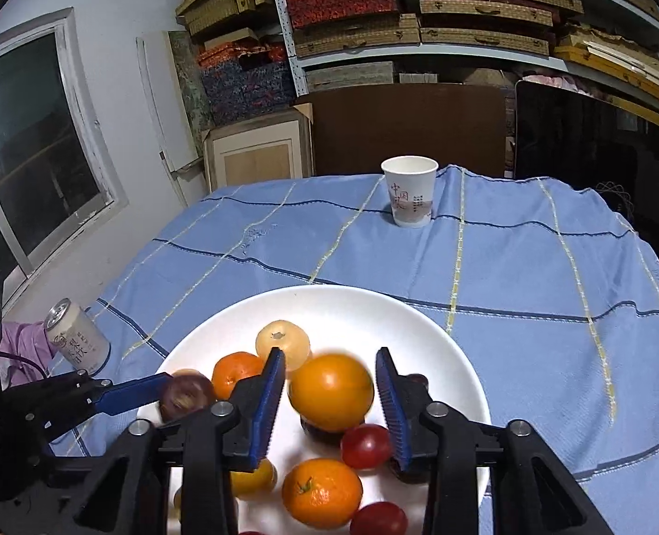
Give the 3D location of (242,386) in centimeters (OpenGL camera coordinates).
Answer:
(-3.0, -4.1, -9.1)

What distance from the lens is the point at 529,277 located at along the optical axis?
259 millimetres

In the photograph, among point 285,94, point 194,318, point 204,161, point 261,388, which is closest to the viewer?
point 261,388

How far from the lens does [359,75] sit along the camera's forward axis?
102.3cm

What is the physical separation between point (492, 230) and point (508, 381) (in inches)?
8.79

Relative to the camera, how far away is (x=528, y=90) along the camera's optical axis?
693 millimetres

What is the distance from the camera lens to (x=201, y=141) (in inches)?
54.25

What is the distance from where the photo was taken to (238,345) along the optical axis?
0.24 meters

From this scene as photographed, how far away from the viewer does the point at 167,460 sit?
58 millimetres

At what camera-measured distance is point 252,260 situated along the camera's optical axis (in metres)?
0.37

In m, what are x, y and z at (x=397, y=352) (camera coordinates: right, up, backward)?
(0.052, -0.065, -0.210)

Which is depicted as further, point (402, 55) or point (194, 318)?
point (402, 55)

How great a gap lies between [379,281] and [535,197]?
318mm

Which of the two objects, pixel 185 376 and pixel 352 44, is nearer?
pixel 185 376

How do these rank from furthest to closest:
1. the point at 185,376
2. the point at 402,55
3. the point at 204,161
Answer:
the point at 204,161, the point at 402,55, the point at 185,376

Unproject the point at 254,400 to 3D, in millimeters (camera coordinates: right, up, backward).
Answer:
(-24, -43, -83)

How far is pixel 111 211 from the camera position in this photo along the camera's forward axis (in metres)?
1.04

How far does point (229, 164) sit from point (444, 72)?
3.637 feet

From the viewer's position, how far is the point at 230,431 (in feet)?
0.23

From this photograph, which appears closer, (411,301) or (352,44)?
(411,301)

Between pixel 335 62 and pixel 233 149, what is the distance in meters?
0.65

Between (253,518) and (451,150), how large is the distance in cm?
122.0

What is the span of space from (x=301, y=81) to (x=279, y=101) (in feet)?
0.59
